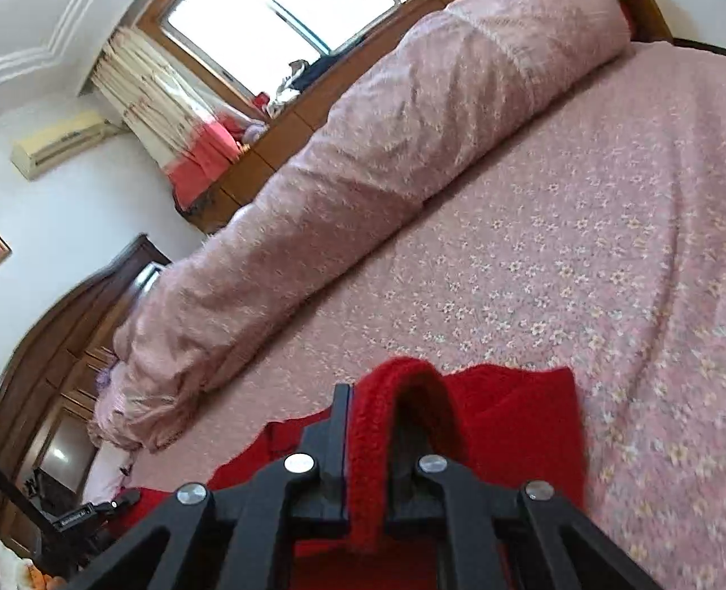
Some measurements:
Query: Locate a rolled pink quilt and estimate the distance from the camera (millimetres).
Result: (373, 158), 408 millimetres
